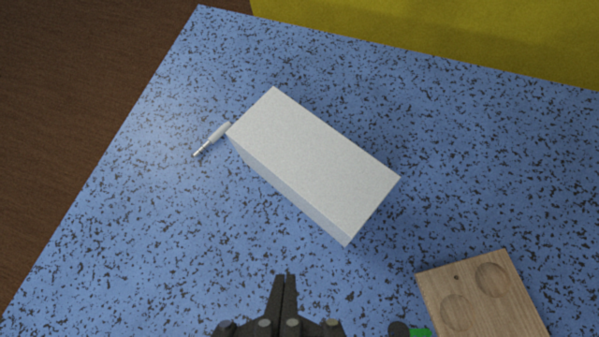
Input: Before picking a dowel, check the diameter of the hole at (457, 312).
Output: ~36 millimeters
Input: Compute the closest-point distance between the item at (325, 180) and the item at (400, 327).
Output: ~92 millimeters
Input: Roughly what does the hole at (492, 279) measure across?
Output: ~37 millimeters
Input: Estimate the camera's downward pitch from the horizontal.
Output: ~69 deg
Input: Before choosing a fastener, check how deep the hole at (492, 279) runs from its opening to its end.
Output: ~8 millimeters
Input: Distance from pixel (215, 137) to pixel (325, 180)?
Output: ~191 millimeters
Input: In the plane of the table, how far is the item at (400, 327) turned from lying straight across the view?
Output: ~1 deg
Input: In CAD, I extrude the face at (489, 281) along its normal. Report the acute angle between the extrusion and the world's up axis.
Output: ~0 deg
